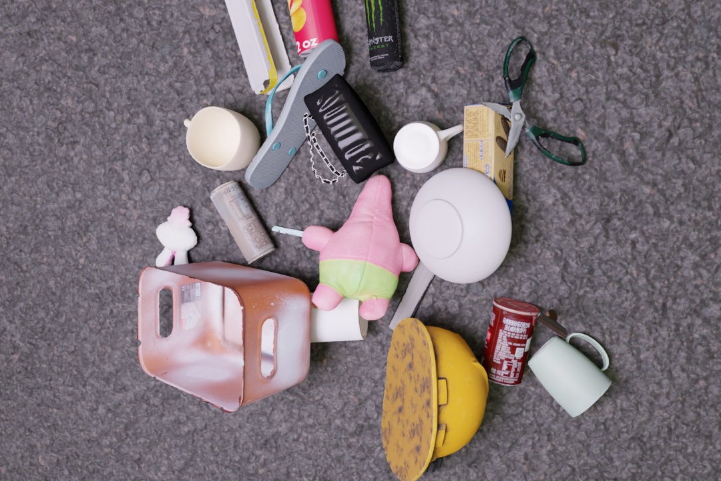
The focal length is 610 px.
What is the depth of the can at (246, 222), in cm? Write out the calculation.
Opposite edges: (221, 184), (263, 256)
Physical size: about 14.1 cm
Size in pixels = sqrt((263 - 221)^2 + (256 - 184)^2) = 83 px
Distance = focal length * physical size / size in pixels = 610 * 14.1 / 83 = 103.6 cm
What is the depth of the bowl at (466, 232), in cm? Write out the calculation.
Opposite edges: (460, 167), (460, 283)
Physical size: about 17.4 cm
Size in pixels = 283 - 167 = 116 px
Distance = focal length * physical size / size in pixels = 610 * 17.4 / 116 = 91.5 cm
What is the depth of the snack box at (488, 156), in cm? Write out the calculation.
Opposite edges: (465, 106), (512, 208)
Physical size: about 17.0 cm
Size in pixels = sqrt((512 - 465)^2 + (208 - 106)^2) = 112 px
Distance = focal length * physical size / size in pixels = 610 * 17.0 / 112 = 92.6 cm
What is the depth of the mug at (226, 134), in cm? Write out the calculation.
Opposite edges: (185, 138), (260, 138)
Physical size: about 12.2 cm
Size in pixels = 260 - 185 = 75 px
Distance = focal length * physical size / size in pixels = 610 * 12.2 / 75 = 99.2 cm
